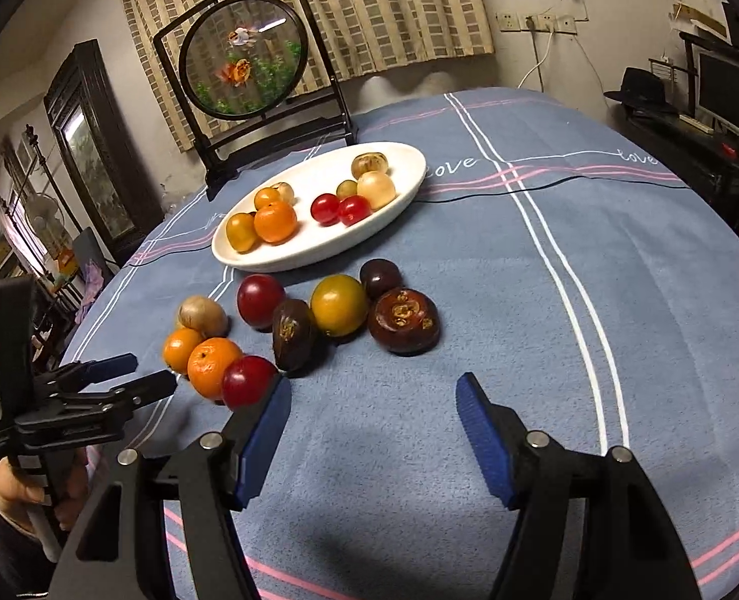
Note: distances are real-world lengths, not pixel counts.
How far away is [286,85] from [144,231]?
139.1 cm

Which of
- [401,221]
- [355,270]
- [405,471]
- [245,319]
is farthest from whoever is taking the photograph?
[401,221]

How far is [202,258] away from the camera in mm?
374

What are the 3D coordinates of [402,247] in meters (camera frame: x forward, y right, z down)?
(0.248, 0.027, -0.043)

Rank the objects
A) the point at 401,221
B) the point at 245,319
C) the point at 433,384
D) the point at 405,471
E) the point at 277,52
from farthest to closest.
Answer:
the point at 277,52 > the point at 401,221 > the point at 245,319 > the point at 433,384 > the point at 405,471

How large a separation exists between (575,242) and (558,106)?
1.382ft

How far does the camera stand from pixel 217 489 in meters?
0.056

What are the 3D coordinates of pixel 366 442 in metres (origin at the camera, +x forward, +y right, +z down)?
(0.146, -0.002, 0.072)

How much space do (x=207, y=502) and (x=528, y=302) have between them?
0.187m

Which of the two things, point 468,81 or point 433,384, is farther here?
point 468,81

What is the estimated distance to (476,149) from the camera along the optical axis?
1.121 ft

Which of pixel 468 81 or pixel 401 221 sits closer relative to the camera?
pixel 401 221

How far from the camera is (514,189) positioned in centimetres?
25.8

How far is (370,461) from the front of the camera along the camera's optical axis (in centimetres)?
13.8

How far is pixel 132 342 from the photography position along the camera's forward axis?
0.293m

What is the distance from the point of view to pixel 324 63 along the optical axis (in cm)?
47.5

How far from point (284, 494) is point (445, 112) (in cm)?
60.7

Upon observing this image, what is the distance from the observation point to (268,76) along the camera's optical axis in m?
0.491

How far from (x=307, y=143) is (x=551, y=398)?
0.702m

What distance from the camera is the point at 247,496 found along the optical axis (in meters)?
0.064

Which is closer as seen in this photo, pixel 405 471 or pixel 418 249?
pixel 405 471

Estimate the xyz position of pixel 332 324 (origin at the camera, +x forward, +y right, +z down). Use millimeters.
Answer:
(185, -22, 14)

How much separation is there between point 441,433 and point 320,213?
23.1 centimetres
